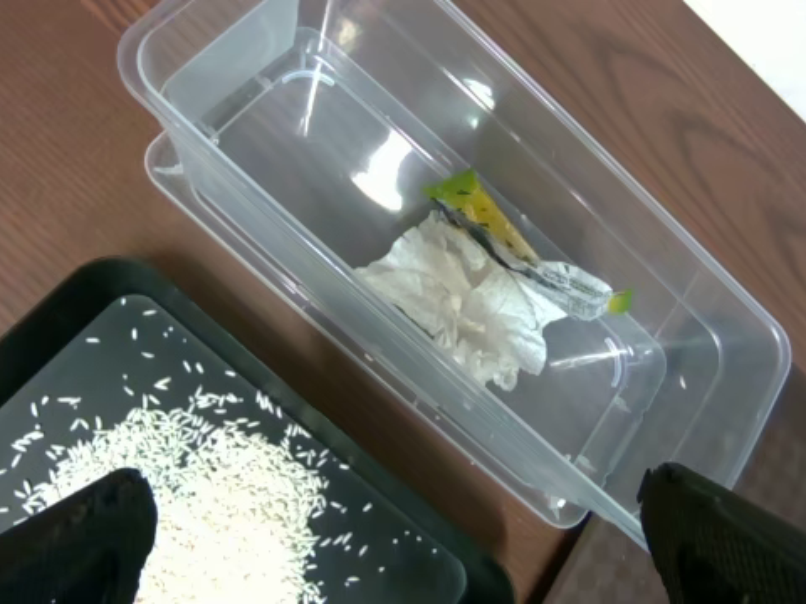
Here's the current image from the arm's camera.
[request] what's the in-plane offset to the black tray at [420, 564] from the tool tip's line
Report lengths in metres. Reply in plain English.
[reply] 0.016 m right and 0.190 m down should do it.
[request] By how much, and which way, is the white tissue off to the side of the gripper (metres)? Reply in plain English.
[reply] Looks like 0.041 m right.
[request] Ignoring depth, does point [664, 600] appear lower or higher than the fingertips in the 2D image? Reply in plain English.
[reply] In the 2D image, point [664, 600] appears lower than the fingertips.
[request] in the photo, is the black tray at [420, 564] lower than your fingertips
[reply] Yes.
